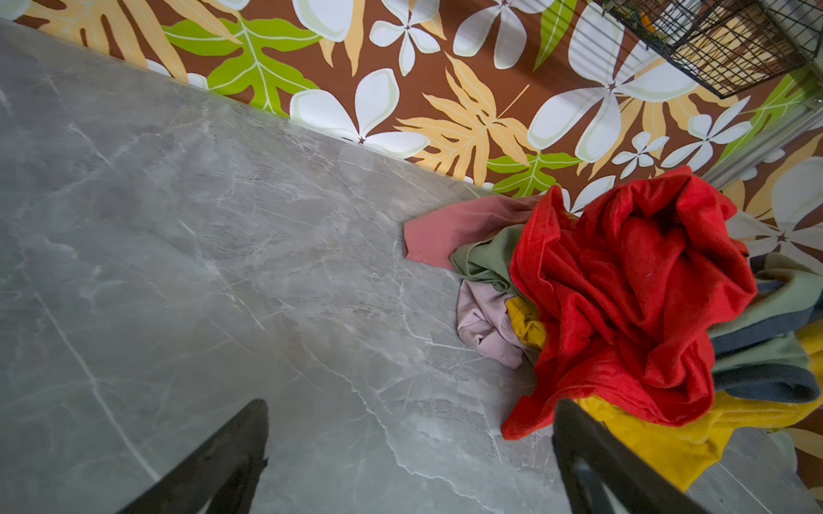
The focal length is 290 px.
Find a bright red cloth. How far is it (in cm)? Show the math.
Position in the image: (638, 273)
Edge pixels: (615, 188), (633, 415)
Span in the image = √((633 − 615)² + (415 − 188)²) = 228 px
True span ≈ 18.7 cm
Depth = focal length × true span / span in the image = 290 × 18.7 / 228 = 23.8 cm
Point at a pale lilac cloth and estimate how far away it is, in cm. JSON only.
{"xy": [487, 334], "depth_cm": 31.9}
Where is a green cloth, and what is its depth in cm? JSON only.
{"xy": [481, 261], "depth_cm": 34.3}
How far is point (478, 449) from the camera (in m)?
0.26
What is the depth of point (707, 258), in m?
0.23
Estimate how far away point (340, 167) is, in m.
0.40
